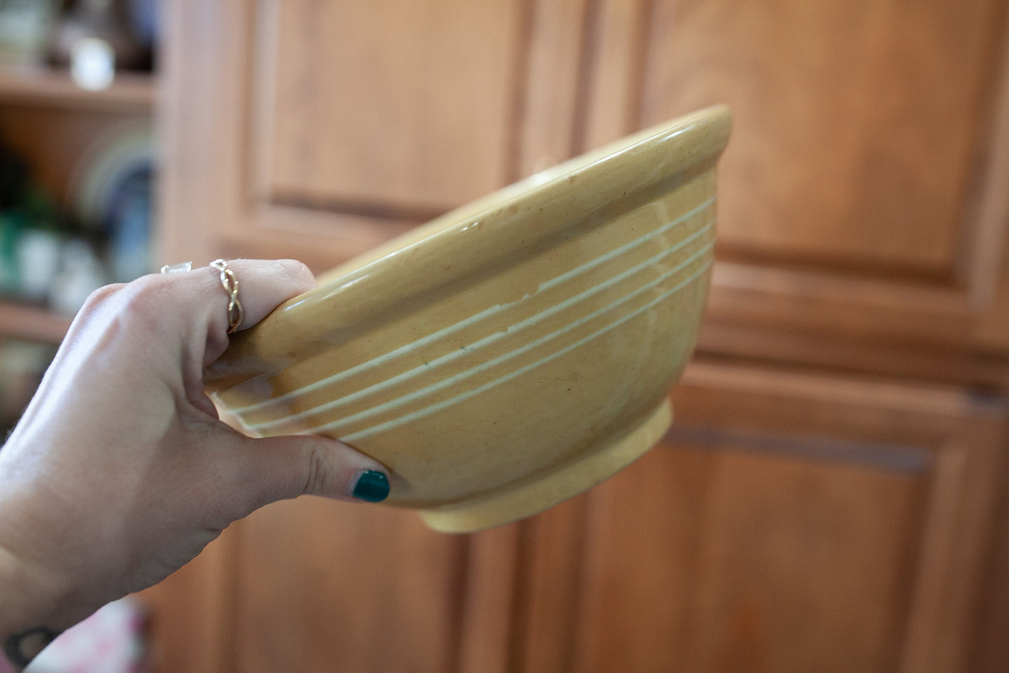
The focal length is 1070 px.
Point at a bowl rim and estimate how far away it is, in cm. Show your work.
Position in the image: (480, 238)
Edge pixels: (209, 368), (730, 121)
Size in the image = sqrt((730 - 209)^2 + (368 - 121)^2) = 577 px
Physical size: about 17.7 cm
Distance = focal length * physical size / size in the image = 1070 * 17.7 / 577 = 32.8 cm
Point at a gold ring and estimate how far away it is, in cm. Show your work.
Position in the image: (232, 294)
Edge pixels: (222, 260), (237, 328)
Size in the image = sqrt((237 - 222)^2 + (328 - 260)^2) = 70 px
Physical size: about 2.3 cm
Distance = focal length * physical size / size in the image = 1070 * 2.3 / 70 = 35.2 cm
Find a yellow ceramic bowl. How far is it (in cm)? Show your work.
Position in the image: (501, 333)
Edge pixels: (247, 430), (711, 224)
Size in the image = sqrt((711 - 247)^2 + (430 - 224)^2) = 508 px
Physical size: about 16.4 cm
Distance = focal length * physical size / size in the image = 1070 * 16.4 / 508 = 34.5 cm
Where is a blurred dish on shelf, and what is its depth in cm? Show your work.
Position in the image: (119, 195)
Edge pixels: (117, 126), (121, 280)
Size in the image = sqrt((121 - 117)^2 + (280 - 126)^2) = 154 px
Physical size: about 15.7 cm
Distance = focal length * physical size / size in the image = 1070 * 15.7 / 154 = 109.1 cm
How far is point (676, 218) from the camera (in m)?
0.358
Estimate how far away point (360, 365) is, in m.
0.340
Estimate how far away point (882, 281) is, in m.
0.666
